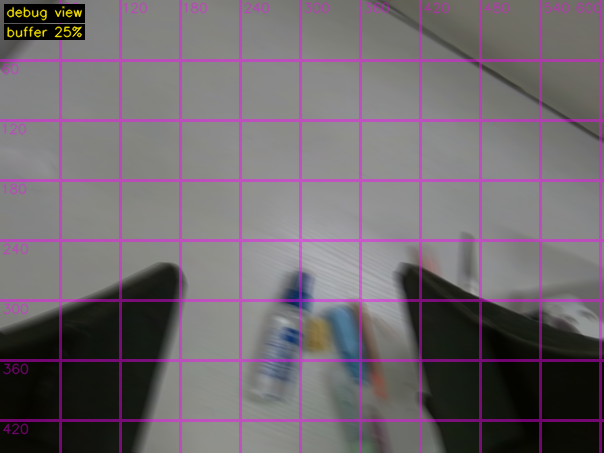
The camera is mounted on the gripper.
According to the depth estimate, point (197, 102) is 42.4 centimetres from the camera.
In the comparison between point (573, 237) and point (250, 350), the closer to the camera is point (250, 350).
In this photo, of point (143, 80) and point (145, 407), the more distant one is point (143, 80).
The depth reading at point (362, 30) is 52.8 centimetres.
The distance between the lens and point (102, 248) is 35.5 centimetres.
